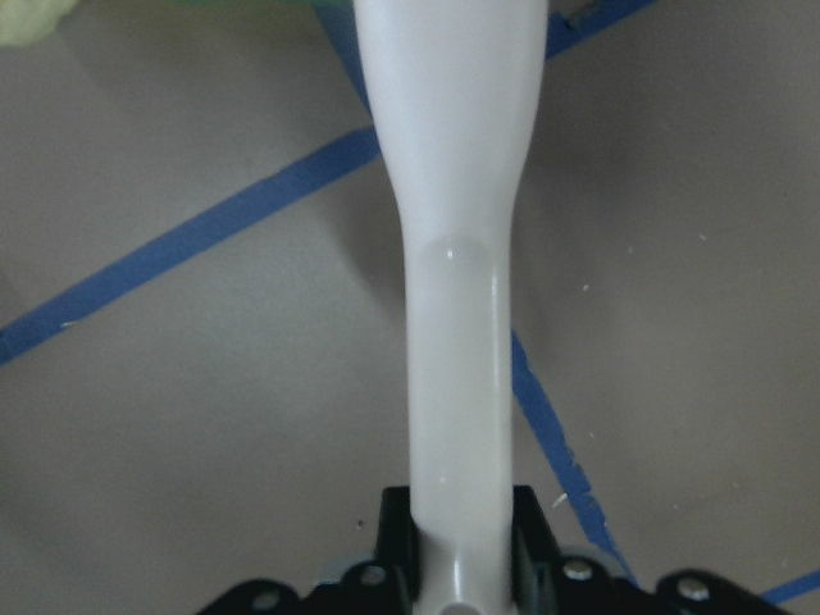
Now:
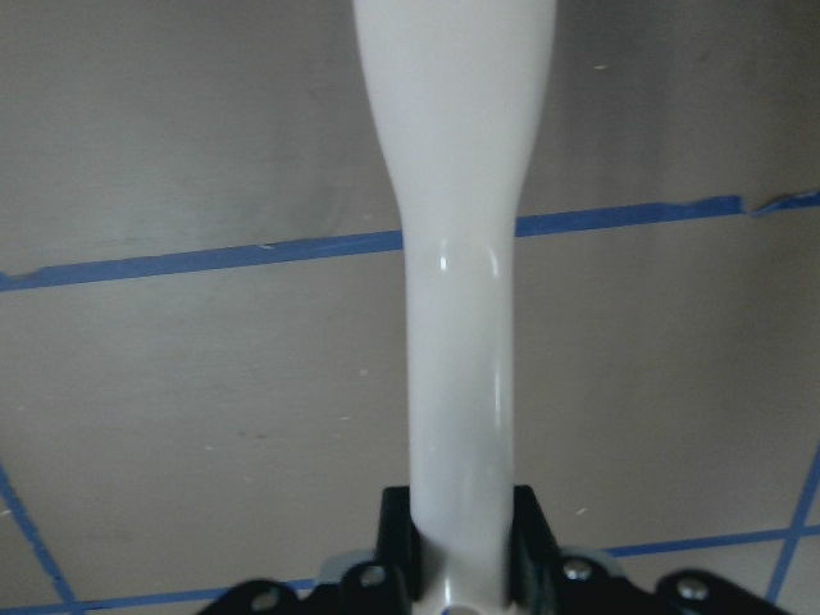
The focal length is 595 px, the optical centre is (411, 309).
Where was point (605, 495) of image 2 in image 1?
out of view
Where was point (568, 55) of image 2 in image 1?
out of view
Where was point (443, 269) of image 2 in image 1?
moved
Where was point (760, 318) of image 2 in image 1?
out of view
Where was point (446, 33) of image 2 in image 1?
moved
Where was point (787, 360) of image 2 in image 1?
out of view
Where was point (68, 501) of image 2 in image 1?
[665, 472]
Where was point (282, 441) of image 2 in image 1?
out of view
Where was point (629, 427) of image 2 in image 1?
out of view
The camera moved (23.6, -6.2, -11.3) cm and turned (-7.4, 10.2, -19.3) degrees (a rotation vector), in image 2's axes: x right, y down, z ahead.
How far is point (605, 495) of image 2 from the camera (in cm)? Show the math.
Match in image 1: out of view, so can't triangulate
Depth by eye: about 36.7 cm
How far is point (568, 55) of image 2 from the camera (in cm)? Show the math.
Match in image 1: out of view, so can't triangulate
Depth by eye: about 24.0 cm
